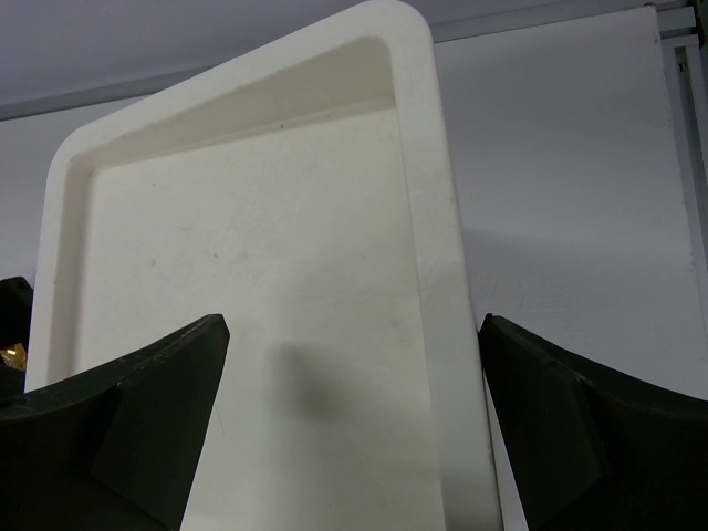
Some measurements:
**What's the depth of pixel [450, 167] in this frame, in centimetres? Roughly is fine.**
Maybe 13 centimetres.

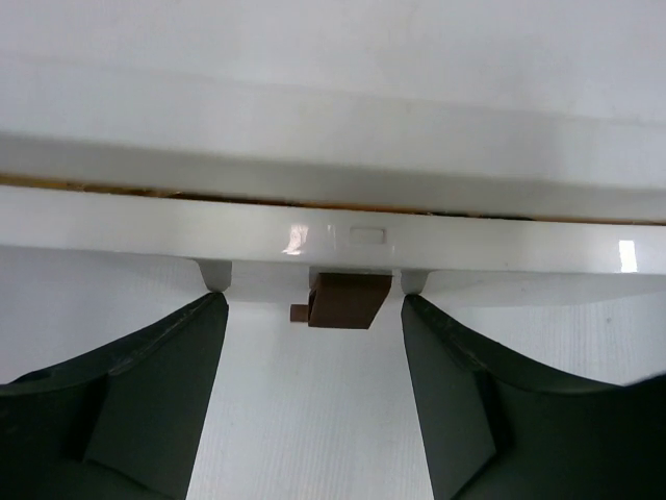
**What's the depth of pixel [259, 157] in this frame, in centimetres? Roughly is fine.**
Maybe 9 centimetres.

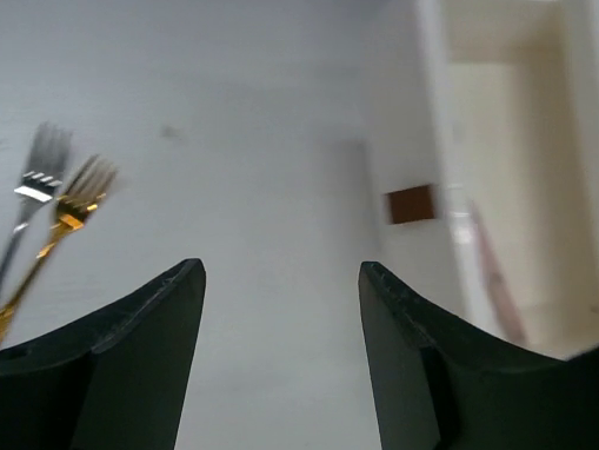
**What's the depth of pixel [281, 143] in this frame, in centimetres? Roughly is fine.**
Maybe 45 centimetres.

